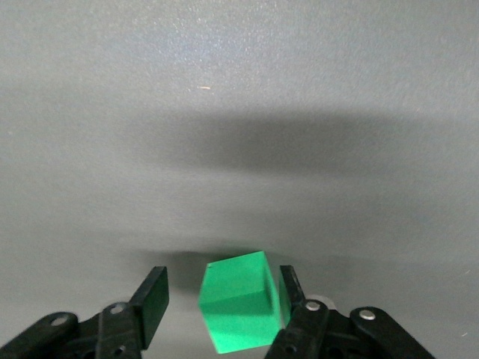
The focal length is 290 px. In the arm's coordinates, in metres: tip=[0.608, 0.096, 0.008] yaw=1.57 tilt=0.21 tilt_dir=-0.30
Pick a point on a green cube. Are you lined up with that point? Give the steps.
Green cube: pixel (239, 301)
Where the gripper would land: (223, 292)
Offset right in the image ≈ 0.010 m
Offset up in the image ≈ 0.011 m (measured parallel to the ground, though from here the point appears below the landing spot)
Image right, in the arm's axes = (cos(yaw), sin(yaw)) = (cos(1.57), sin(1.57)) = (0.001, 1.000)
Image up, in the arm's axes = (-sin(yaw), cos(yaw)) = (-1.000, 0.001)
Move = offset right × image right + offset up × image up = 0.010 × (0.001, 1.000) + 0.011 × (-1.000, 0.001) = (-0.011, 0.010) m
Goal = tip + move = (0.608, 0.096) + (-0.011, 0.010) = (0.597, 0.106) m
Distance to move = √((-0.011)² + 0.010²) = 0.015 m
Lined up (within 0.02 m)? 0.015 < 0.02, so yes
